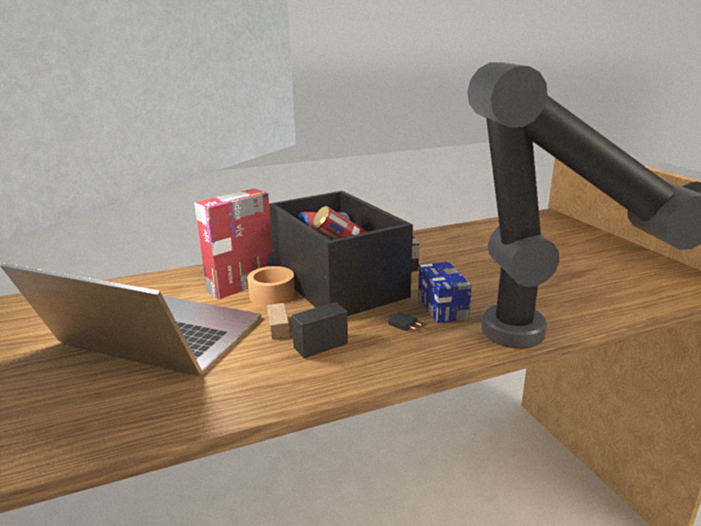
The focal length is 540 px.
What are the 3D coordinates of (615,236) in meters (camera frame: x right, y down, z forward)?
(0.736, -0.074, 1.512)

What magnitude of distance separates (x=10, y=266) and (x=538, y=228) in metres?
0.892

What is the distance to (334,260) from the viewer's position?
1.057 metres

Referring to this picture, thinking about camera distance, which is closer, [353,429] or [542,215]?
[542,215]

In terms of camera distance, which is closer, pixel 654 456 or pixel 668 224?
pixel 668 224

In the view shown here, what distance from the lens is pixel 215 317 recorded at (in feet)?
3.614

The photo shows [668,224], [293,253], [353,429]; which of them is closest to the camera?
[668,224]

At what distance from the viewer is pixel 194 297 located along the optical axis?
47.70 inches

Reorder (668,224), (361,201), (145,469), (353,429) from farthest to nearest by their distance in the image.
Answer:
1. (353,429)
2. (361,201)
3. (668,224)
4. (145,469)

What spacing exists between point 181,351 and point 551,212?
1.255m

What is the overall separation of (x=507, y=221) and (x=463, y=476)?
112.3 cm

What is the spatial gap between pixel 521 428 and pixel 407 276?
1090mm

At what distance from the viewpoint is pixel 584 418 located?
5.761 feet

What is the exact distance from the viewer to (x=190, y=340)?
3.350 ft

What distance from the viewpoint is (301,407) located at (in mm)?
858

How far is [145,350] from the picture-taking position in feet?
3.074

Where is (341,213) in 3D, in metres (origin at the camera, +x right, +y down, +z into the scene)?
(-0.022, -0.120, 1.316)

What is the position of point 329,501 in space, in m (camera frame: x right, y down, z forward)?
(-0.066, 0.732, 1.673)

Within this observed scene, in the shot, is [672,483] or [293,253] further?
[672,483]

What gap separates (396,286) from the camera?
116.2 centimetres

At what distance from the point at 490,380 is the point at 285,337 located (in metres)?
1.407

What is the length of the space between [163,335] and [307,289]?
0.369 m

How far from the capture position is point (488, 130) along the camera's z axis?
884 mm
